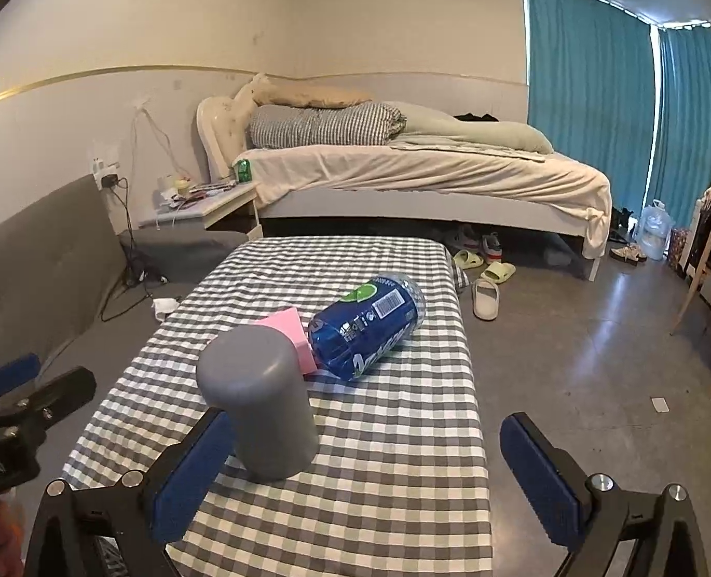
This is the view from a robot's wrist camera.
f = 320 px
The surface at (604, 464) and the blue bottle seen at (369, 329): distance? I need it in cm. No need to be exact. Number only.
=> 86
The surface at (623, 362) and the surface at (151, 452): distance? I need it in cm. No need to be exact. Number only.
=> 142
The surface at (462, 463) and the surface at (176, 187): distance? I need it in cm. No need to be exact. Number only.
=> 149
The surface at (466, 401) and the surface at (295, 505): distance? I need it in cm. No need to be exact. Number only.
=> 17
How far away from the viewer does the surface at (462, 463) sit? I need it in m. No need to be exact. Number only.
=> 0.21
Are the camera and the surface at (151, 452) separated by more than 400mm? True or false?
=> False
